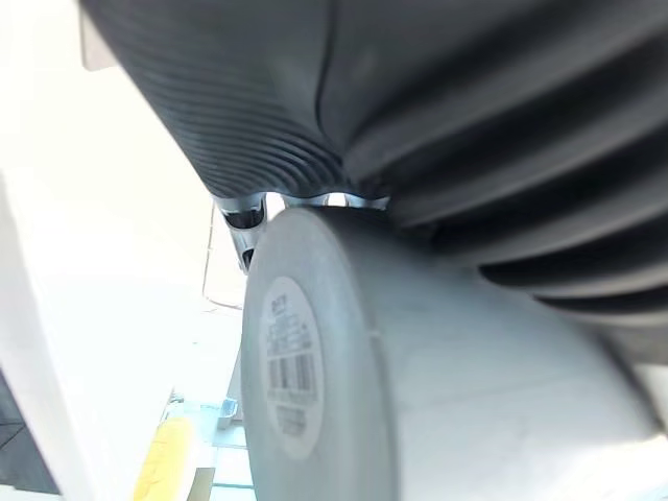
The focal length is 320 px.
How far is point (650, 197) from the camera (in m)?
0.047
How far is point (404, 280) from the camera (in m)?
0.061
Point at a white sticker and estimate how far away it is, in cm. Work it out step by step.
Pixel: (290, 354)
Edges: (283, 276), (300, 458)
Apparent span = sqrt((300 - 283)^2 + (458 - 276)^2) = 183 px
True span: about 4.5 cm
Depth = focal length * true span / apparent span = 320 * 4.5 / 183 = 7.9 cm
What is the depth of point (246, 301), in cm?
10.5
